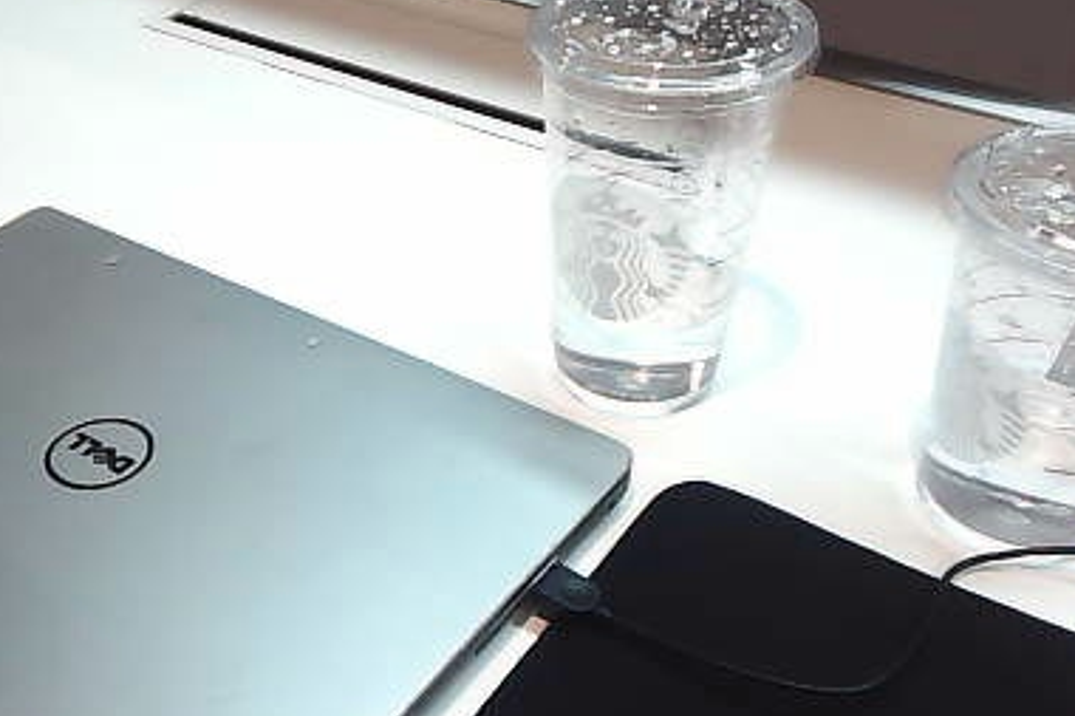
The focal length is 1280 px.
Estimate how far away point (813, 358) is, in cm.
52.9
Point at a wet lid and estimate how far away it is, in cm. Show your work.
Location: (686, 26)
Opposite edges: (530, 28), (816, 28)
Apparent span = 816 - 530 = 286 px
Real span ≈ 9.4 cm
Depth = focal length · real span / apparent span = 1280 · 9.4 / 286 = 42.1 cm
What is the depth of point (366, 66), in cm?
76.9
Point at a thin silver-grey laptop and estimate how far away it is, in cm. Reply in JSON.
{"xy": [145, 530], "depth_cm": 43.9}
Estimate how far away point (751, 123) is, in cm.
42.6
